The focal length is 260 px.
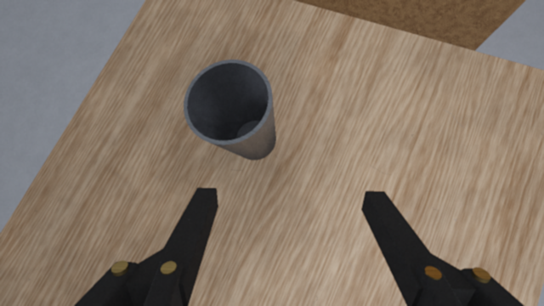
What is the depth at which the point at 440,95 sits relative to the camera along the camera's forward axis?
27.8 centimetres

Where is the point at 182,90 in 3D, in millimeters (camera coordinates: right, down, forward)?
(-113, -79, 325)

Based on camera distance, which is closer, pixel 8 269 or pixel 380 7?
pixel 8 269

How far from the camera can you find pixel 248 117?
288 mm

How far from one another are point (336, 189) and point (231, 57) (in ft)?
0.674

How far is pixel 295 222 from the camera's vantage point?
0.880ft

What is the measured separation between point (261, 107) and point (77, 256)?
268 mm

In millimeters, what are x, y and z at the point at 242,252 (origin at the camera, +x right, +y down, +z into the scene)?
(-31, 103, 269)

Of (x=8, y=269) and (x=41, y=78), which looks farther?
(x=41, y=78)

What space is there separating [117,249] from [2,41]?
90.69 inches

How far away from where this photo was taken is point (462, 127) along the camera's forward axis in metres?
0.267

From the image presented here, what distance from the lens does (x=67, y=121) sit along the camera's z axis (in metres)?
1.482

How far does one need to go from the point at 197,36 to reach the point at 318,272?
319mm

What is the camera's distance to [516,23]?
124.7 centimetres

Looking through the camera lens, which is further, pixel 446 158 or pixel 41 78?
pixel 41 78

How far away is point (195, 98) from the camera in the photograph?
20.9cm

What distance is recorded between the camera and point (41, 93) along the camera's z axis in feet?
5.109
